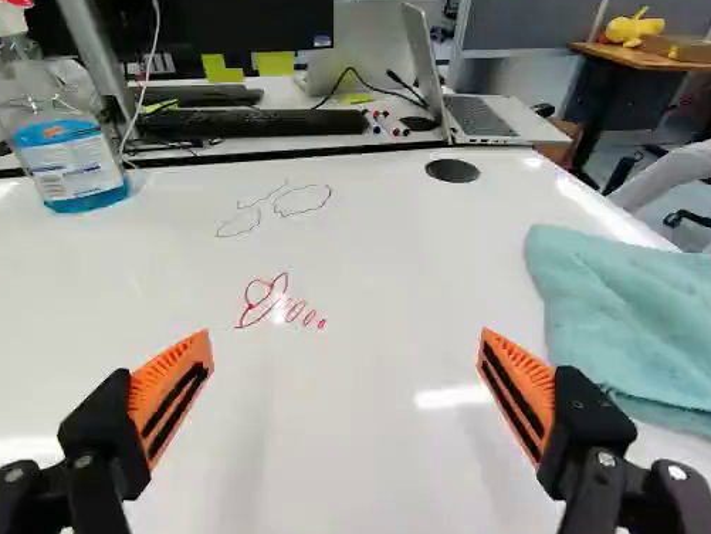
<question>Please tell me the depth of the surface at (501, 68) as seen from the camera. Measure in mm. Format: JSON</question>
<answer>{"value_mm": 2242}</answer>
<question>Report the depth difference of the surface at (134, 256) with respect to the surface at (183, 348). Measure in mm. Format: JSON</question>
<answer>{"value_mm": 232}</answer>
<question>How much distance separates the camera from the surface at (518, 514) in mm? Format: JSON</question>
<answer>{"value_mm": 210}</answer>
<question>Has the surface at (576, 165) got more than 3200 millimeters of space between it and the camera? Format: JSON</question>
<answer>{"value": false}</answer>
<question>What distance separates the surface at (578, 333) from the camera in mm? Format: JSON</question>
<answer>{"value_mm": 302}</answer>
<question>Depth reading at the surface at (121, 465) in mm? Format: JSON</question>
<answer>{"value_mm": 108}</answer>
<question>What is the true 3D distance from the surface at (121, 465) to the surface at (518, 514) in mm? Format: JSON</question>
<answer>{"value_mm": 223}</answer>
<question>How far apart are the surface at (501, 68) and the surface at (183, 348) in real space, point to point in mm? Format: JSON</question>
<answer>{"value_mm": 2685}</answer>
